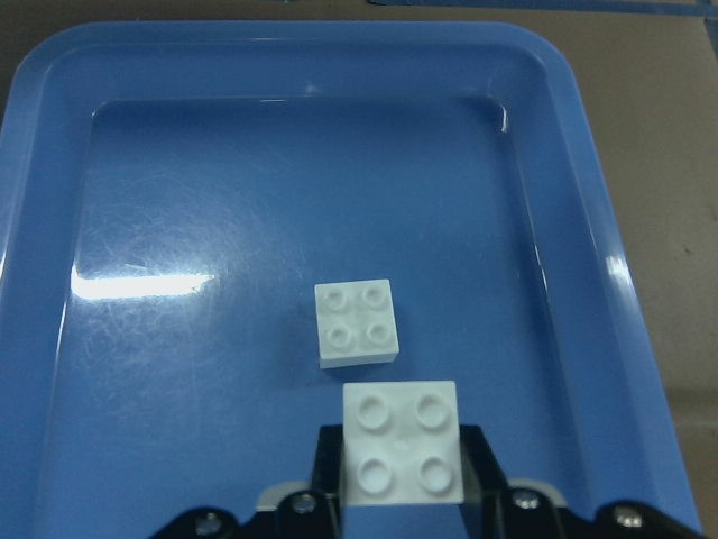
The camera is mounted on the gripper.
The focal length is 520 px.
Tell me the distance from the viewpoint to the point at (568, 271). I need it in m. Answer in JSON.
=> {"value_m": 0.236}
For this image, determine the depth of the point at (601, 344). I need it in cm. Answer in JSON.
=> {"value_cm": 21.5}
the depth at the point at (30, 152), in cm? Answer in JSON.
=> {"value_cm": 22.5}
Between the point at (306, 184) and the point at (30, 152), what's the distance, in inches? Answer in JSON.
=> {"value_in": 4.8}
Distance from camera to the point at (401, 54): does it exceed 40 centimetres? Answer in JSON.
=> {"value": false}
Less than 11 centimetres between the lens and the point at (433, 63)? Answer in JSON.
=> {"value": false}
